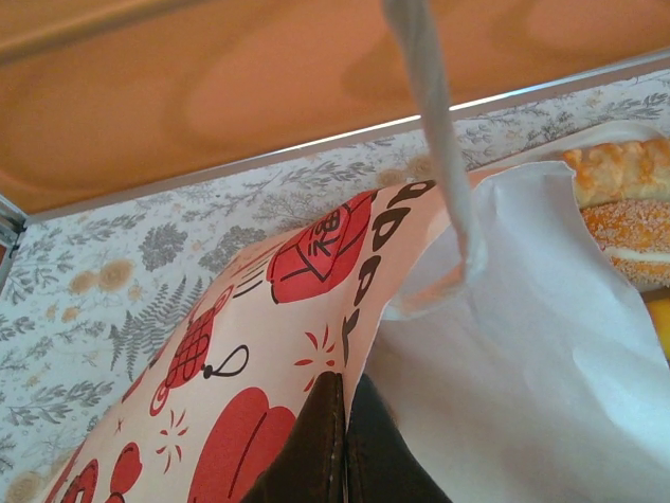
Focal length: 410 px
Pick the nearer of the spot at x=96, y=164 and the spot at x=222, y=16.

the spot at x=222, y=16

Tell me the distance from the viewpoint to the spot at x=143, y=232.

48 centimetres.

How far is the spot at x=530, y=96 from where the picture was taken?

I'd say 46 centimetres.

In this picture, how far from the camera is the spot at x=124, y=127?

Somewhere near 48 centimetres.

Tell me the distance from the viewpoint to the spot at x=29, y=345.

I'd say 42 centimetres.

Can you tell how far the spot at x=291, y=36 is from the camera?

Looks like 42 centimetres.

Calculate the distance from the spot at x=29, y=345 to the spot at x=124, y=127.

~26 centimetres

